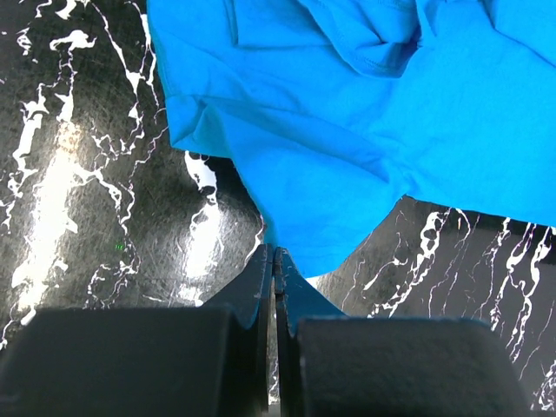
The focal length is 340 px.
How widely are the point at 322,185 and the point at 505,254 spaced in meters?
0.254

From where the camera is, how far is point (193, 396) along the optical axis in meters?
0.030

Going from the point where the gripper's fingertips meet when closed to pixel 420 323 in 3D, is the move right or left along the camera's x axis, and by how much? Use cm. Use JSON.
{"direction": "right", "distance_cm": 1.6}

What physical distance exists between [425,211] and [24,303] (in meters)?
0.313

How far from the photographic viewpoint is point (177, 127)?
0.693 feet

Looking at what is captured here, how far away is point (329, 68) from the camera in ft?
0.788

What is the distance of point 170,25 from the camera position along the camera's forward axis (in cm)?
19.9

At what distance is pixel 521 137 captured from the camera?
323 mm

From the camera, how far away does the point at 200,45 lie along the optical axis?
0.679ft

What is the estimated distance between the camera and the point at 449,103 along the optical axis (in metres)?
0.284

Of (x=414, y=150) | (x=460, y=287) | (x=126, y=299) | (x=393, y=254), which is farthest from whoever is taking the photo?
(x=460, y=287)

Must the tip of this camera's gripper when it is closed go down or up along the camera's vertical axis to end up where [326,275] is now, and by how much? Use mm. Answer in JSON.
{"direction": "down", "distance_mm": 34}

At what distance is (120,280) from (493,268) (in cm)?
36.0

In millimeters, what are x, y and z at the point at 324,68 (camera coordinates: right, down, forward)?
(32, -102, 239)

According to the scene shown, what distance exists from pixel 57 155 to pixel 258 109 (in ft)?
0.413

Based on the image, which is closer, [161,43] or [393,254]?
[161,43]

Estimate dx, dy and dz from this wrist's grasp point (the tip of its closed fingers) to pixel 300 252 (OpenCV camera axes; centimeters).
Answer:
(1.6, 0.9, 8.8)

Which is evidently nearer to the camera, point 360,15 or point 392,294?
point 360,15

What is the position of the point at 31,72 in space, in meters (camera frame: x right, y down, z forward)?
(-0.138, -0.078, 0.187)

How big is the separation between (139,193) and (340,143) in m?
0.144

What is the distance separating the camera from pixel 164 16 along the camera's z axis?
0.645 ft

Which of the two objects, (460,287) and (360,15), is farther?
(460,287)

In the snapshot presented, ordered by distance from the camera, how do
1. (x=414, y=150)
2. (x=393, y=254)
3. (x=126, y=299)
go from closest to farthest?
(x=126, y=299), (x=414, y=150), (x=393, y=254)

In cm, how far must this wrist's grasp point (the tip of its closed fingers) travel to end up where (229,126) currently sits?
9.9

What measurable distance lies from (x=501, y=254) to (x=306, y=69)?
0.943 feet

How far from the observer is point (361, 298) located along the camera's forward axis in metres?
0.302

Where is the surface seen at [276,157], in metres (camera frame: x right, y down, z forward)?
(-0.002, -0.035, 0.217)
